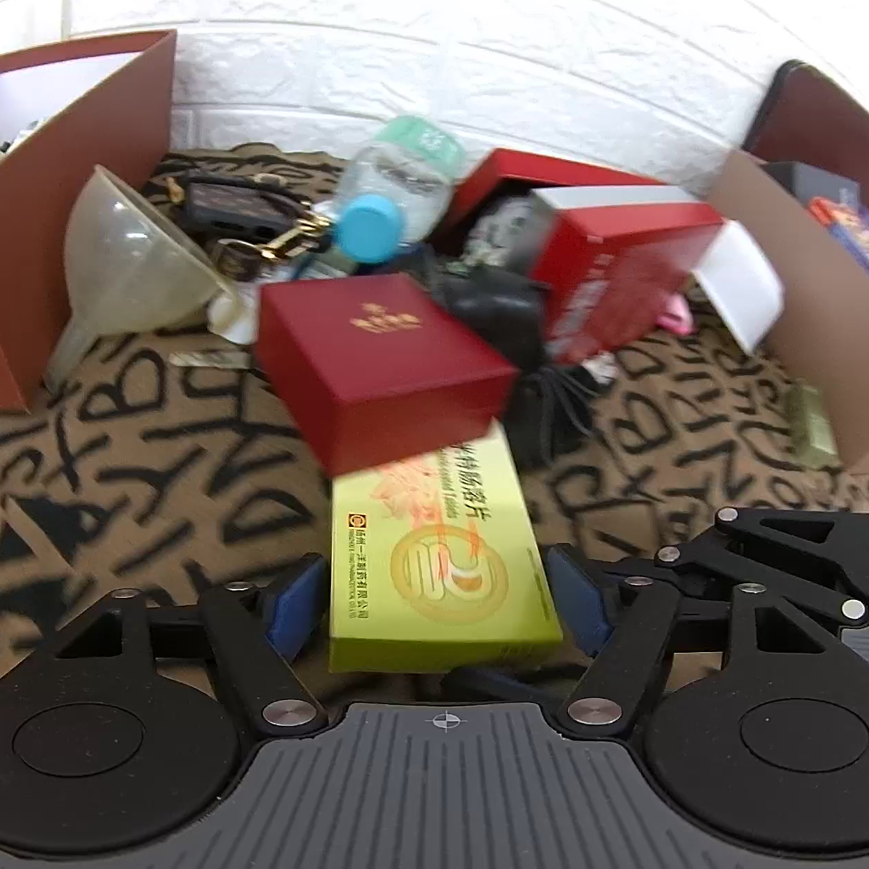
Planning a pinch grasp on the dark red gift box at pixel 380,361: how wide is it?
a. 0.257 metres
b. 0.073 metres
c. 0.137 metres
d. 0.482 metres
b. 0.073 metres
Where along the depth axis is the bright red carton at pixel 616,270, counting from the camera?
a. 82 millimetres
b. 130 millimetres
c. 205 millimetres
c. 205 millimetres
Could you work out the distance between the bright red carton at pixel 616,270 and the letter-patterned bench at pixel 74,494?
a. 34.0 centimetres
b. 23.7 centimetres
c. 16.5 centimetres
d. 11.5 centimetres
b. 23.7 centimetres
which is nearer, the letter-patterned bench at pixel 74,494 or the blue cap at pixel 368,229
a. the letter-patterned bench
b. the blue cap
a. the letter-patterned bench
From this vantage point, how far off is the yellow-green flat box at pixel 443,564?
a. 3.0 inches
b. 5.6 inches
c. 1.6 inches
b. 5.6 inches
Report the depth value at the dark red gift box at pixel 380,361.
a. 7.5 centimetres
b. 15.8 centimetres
b. 15.8 centimetres
